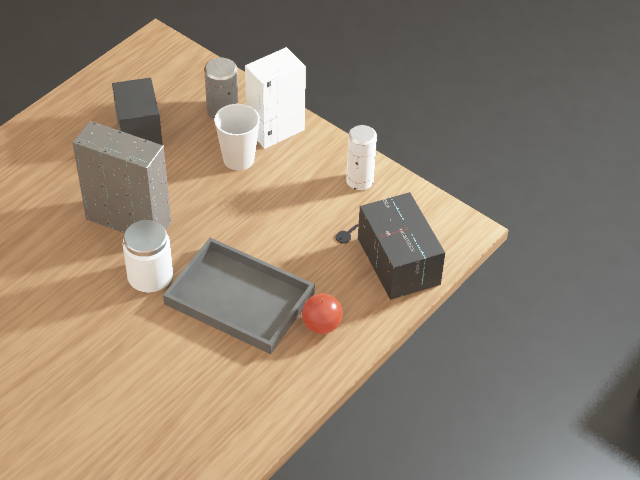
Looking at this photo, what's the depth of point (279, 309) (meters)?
2.37

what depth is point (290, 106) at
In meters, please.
2.60

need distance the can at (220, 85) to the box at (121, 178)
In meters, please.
0.35

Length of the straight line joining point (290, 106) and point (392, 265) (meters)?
0.45

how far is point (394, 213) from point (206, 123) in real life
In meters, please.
0.50

